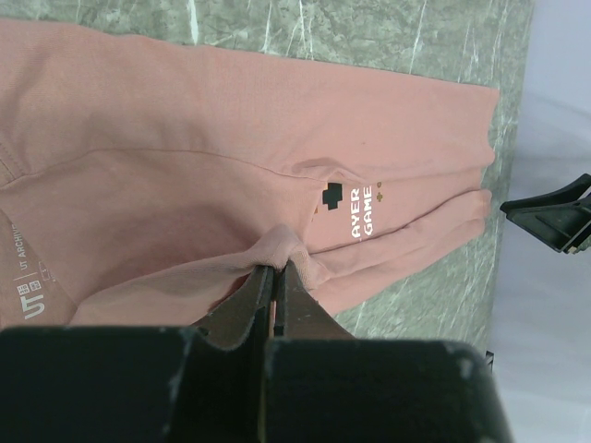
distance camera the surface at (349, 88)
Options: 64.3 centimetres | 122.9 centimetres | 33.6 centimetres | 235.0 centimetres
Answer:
33.6 centimetres
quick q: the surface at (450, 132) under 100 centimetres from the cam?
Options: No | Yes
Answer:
Yes
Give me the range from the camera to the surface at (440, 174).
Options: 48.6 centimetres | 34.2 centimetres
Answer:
48.6 centimetres
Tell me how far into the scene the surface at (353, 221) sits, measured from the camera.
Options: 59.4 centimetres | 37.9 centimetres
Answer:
37.9 centimetres
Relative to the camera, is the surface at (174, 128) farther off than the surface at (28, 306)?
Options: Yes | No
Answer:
Yes
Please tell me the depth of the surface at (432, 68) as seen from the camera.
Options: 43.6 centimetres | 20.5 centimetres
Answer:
43.6 centimetres
